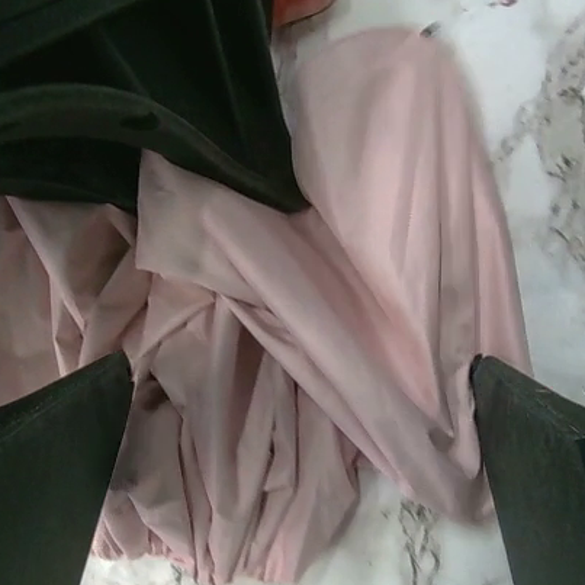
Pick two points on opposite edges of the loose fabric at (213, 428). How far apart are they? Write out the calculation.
True size ≈ 11.7 cm
Edge pixels: (139, 194), (262, 579)
Size in the image = √((262 - 139)² + (579 - 194)²) = 404 px
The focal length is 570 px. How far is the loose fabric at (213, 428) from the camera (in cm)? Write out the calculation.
Distance = focal length · true size / size in the image = 570 · 11.7 / 404 = 16.5 cm
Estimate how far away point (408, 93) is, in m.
0.16
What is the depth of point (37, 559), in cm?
10.1
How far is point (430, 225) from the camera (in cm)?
14.8
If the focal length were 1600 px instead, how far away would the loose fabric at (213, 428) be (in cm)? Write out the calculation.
Distance = focal length · true size / size in the image = 1600 · 11.7 / 404 = 46.3 cm
